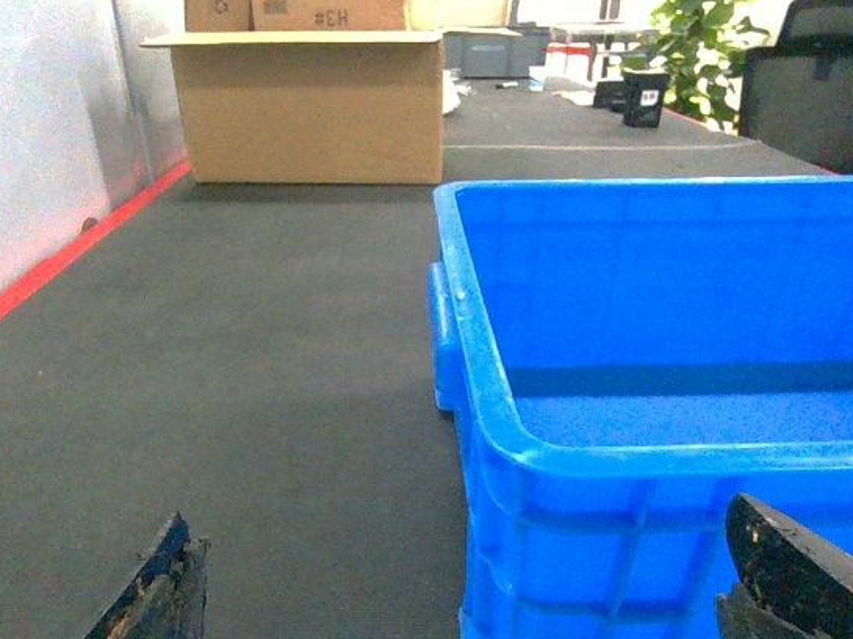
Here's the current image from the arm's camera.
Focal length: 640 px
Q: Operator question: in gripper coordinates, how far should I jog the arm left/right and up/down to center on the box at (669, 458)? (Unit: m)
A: 0.08 metres right / 0.05 metres down
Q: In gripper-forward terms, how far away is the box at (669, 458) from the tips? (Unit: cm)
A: 9 centimetres
